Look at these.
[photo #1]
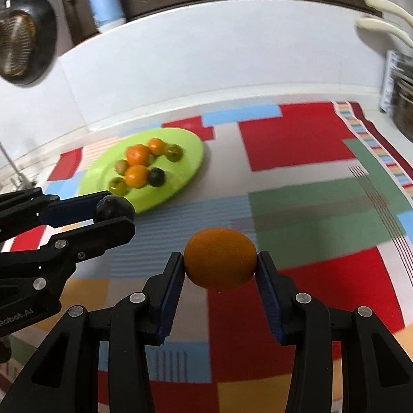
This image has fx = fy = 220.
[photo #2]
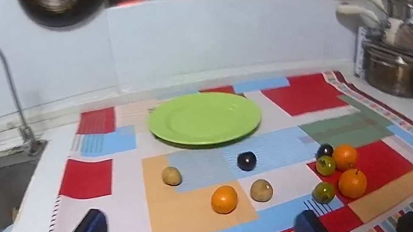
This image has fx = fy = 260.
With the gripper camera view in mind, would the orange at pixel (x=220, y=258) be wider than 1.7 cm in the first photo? yes
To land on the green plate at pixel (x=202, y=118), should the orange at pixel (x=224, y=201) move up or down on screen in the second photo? up
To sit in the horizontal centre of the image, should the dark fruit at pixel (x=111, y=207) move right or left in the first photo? right
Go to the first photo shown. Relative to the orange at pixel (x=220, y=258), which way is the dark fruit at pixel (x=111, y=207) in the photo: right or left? left
